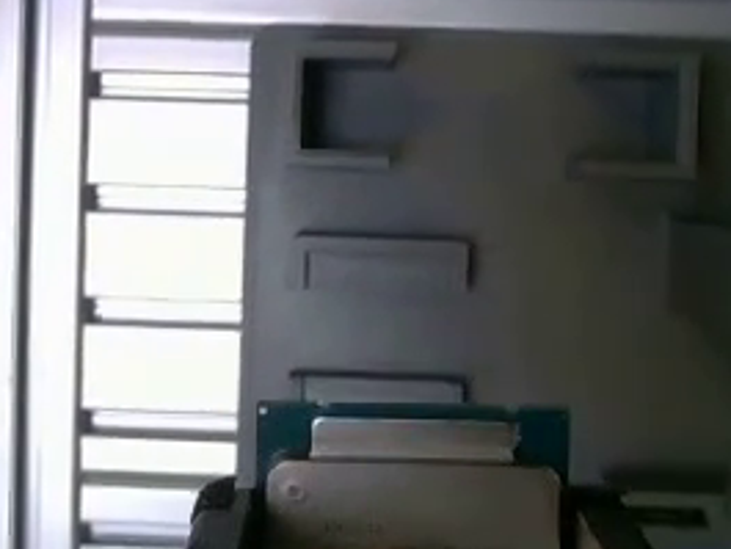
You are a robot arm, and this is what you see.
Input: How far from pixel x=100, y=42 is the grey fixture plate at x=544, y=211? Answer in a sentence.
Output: The straight-line distance between the grey fixture plate at x=544, y=211 and pixel x=100, y=42 is 16.3 cm.
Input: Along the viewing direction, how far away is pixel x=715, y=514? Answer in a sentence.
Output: Seen from the camera, pixel x=715, y=514 lies at a depth of 36.1 cm.
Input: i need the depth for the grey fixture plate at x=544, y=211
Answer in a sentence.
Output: The camera is separated from the grey fixture plate at x=544, y=211 by 37.2 cm.
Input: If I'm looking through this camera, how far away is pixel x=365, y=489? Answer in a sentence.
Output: The depth at pixel x=365, y=489 is 15.8 cm.
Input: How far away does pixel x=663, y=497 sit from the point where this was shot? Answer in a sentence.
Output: The estimated depth of pixel x=663, y=497 from the camera is 36.2 cm.
